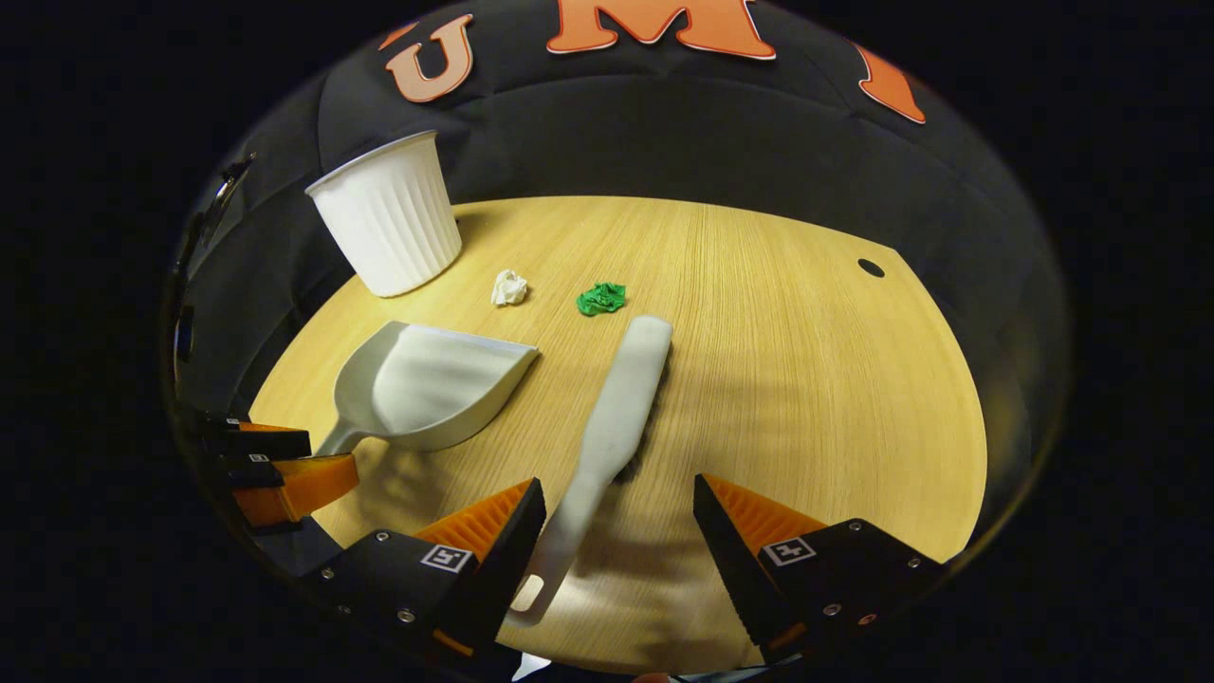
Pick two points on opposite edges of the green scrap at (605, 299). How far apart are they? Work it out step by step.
Actual span ≈ 4.8 cm
Edge pixels: (577, 299), (624, 299)
Span in pixels = 624 - 577 = 47 px
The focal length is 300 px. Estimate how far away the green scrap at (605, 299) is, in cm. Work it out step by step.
Distance from the camera = focal length · actual span / span in pixels = 300 · 4.8 / 47 = 30.6 cm
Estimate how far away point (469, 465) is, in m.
0.205
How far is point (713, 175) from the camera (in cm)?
40.8
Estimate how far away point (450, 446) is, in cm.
21.5
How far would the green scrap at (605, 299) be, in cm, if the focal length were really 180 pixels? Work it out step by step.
Distance from the camera = focal length · actual span / span in pixels = 180 · 4.8 / 47 = 18.4 cm
